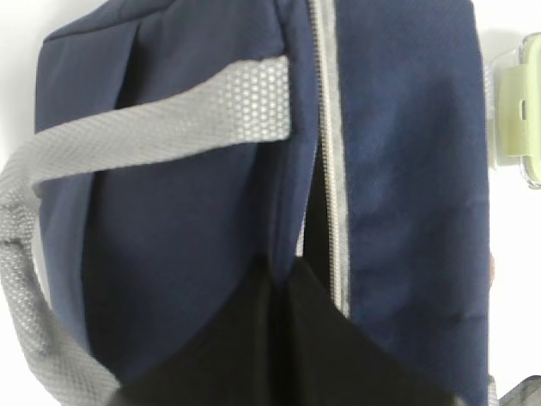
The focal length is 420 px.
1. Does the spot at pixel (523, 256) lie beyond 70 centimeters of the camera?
No.
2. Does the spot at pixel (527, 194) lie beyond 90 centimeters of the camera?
No.
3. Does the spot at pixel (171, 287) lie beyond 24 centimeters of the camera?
No.
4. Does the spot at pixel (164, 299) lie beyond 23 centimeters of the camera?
No.
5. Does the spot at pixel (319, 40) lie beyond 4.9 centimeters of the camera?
Yes.
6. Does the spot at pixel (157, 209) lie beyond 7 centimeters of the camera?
Yes.
